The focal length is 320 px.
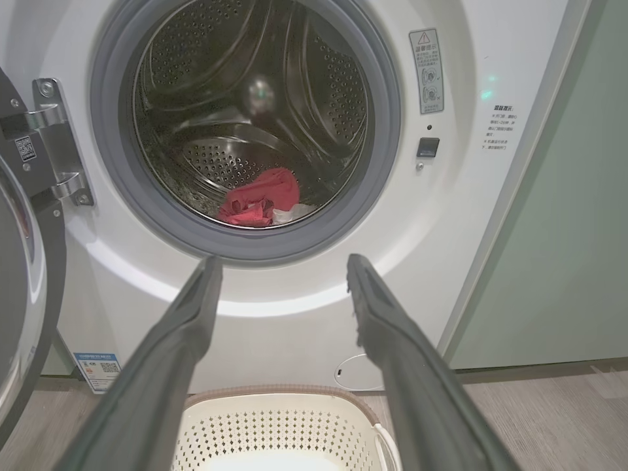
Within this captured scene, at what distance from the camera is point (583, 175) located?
406mm

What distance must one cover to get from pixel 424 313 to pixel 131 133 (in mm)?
474

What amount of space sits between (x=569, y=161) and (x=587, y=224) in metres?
0.117

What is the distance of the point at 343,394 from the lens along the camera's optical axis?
47.6cm

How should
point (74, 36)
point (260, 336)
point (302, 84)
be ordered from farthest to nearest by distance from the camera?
1. point (302, 84)
2. point (260, 336)
3. point (74, 36)

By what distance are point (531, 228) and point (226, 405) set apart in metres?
0.495

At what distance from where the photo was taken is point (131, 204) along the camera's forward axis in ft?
1.239

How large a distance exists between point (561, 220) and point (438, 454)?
0.495m

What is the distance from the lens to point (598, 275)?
0.512 meters

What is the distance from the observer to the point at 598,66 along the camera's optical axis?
333mm

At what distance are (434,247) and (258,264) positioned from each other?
0.238 meters

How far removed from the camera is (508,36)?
0.302 metres

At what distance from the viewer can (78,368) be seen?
0.528 meters

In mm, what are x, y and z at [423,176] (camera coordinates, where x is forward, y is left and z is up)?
(397, -132, 71)

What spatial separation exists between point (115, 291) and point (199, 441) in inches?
10.27

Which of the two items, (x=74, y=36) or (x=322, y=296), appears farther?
(x=322, y=296)

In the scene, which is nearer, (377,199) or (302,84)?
(377,199)

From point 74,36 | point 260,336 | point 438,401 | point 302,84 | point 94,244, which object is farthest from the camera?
point 302,84

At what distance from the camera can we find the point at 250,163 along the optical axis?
0.747 meters

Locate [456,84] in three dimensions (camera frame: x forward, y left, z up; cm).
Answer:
(33.5, -14.7, 15.7)

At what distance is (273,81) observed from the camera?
655 millimetres

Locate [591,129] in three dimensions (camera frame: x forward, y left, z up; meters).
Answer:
(0.372, -0.316, 0.121)

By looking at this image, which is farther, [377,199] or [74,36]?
[377,199]
